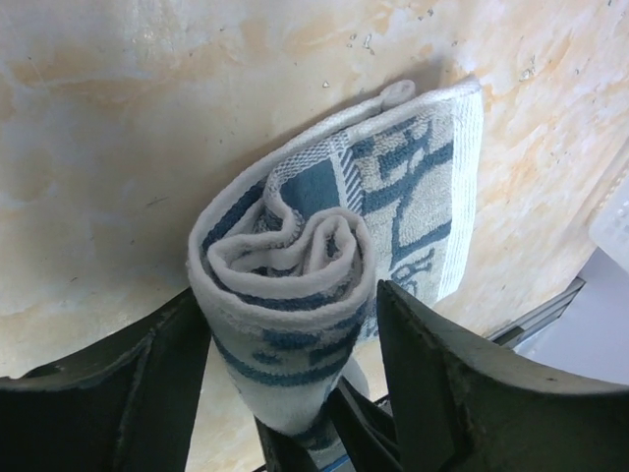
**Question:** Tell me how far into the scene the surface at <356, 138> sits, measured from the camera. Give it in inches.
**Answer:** 5.5 inches from the camera.

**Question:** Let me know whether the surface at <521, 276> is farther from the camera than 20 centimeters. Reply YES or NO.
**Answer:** YES

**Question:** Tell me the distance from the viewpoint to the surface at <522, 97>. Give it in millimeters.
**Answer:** Looks like 219 millimeters.

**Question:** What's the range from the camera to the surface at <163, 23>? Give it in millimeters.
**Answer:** Around 93 millimeters.

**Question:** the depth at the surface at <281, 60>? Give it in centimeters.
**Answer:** 11.8 centimeters or so.

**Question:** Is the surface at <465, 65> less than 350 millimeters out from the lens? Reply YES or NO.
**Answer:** YES

